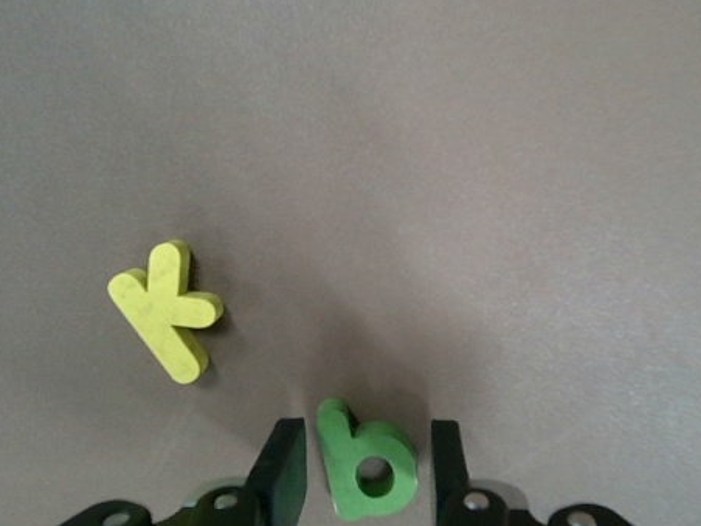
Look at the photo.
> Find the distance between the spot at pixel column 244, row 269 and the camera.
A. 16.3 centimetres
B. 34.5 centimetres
A
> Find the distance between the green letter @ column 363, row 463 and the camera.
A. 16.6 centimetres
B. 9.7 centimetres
A
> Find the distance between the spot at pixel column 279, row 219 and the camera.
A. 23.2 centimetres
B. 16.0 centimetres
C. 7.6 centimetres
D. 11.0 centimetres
B
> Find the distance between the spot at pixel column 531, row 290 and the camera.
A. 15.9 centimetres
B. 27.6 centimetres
A
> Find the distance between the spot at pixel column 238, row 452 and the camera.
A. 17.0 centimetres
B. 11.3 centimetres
A
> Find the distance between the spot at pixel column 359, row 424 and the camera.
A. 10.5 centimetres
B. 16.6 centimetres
B
